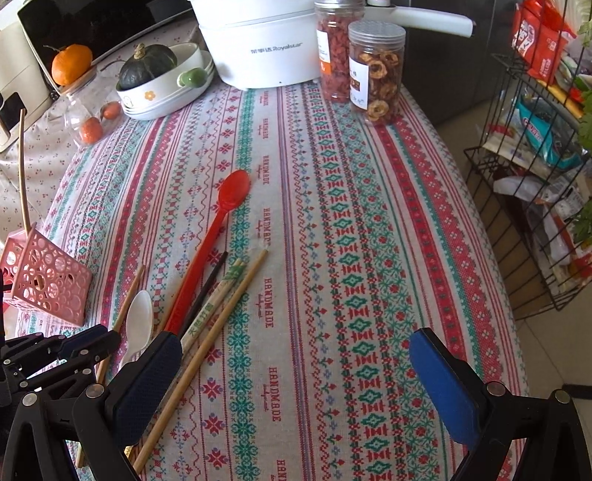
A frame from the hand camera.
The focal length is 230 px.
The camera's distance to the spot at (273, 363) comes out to eight inches.
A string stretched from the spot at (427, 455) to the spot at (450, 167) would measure eleven inches.
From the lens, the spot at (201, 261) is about nine inches away.
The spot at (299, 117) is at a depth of thirteen inches.
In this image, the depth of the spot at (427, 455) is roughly five inches.
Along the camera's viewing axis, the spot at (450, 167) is ten inches out.
